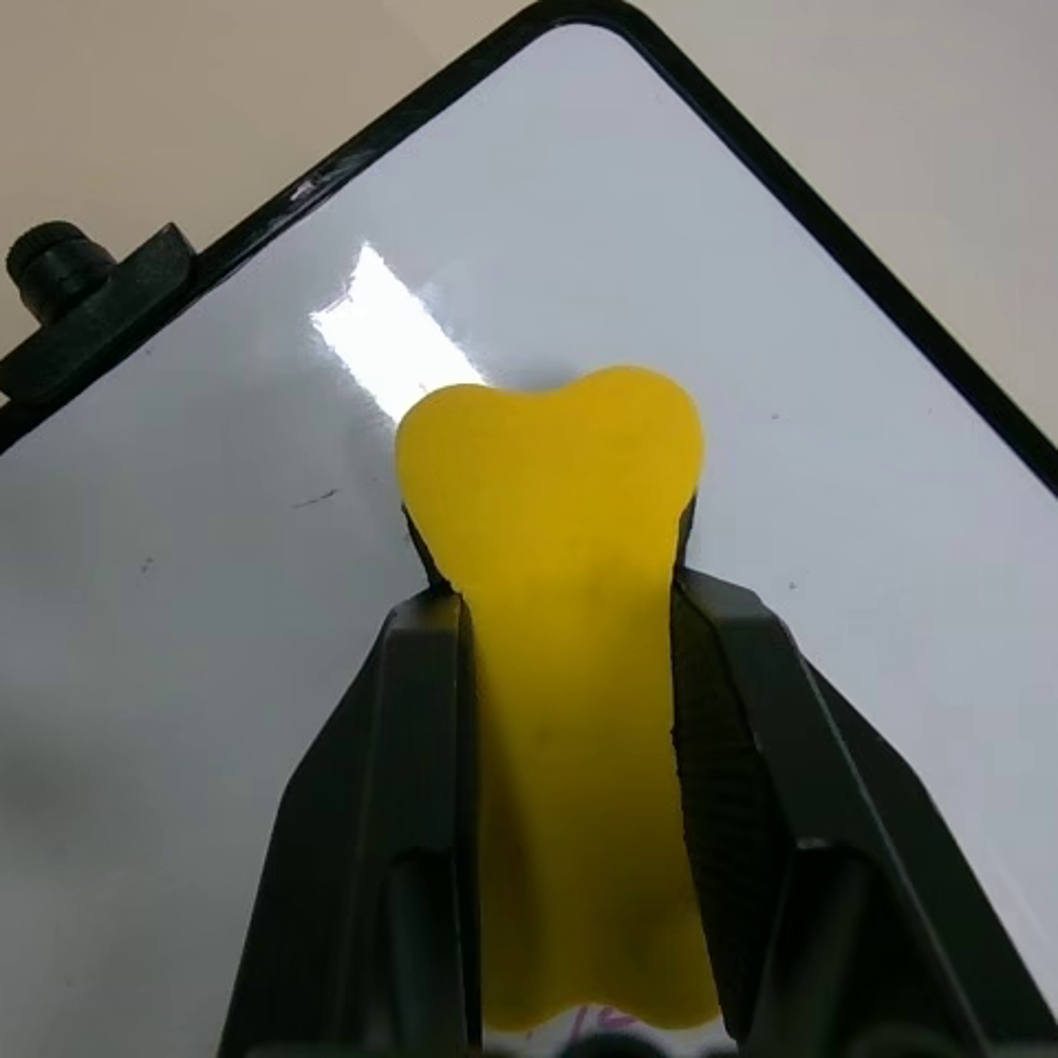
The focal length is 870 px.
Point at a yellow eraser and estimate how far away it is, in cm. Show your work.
Pixel: (556, 574)
Opposite edges: (547, 391), (567, 1012)
Apparent span = sqrt((567 - 547)^2 + (1012 - 391)^2) = 621 px
Actual span: about 6.6 cm
Distance from the camera = focal length * actual span / apparent span = 870 * 6.6 / 621 = 9.2 cm
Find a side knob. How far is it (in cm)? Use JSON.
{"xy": [60, 267], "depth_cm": 10.1}
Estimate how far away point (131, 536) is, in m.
0.11
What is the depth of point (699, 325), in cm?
11.4
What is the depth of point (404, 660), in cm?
7.8
